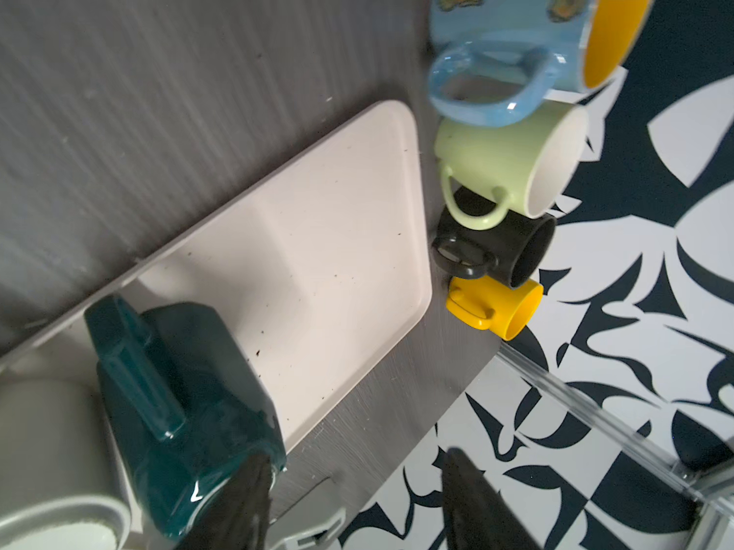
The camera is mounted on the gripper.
1. Nudging the light green cup near <515, 162> sideways with fingers on its right side in the camera's view: toward the gripper or away from the gripper?
toward the gripper
2. A point one quarter of the way from the white mug near <12, 513> toward the black mug near <502, 251> lies on which side of the white mug near <12, 513>, right or left?
right
3. Suppose the light green cup near <515, 162> gets bumped leftward in the photo. Does that move it toward the centre?
yes
4. If a flashlight at the white mug near <12, 513> were aimed straight at the black mug near <502, 251>, which way across the photo would its beam point, left or right?
right
5. Treated as a south-up map, would the light green cup near <515, 162> lie to the north of the black mug near <502, 251>?
no
6. To get the white mug near <12, 513> sharp after focusing on the black mug near <502, 251>, would the focus have to move farther out?
no
